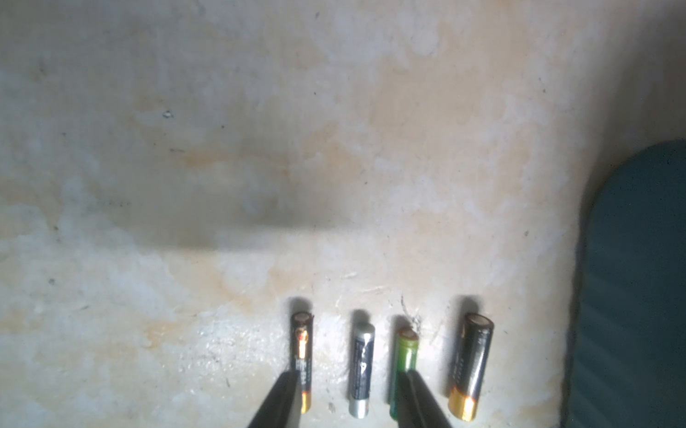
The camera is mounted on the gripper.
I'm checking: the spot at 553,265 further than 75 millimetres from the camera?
Yes
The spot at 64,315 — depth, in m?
0.129 metres
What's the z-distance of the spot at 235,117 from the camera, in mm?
124 millimetres
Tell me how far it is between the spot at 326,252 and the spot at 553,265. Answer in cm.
11.9 centimetres
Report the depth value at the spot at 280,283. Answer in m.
0.139 metres
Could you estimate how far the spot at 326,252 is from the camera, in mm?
140 millimetres
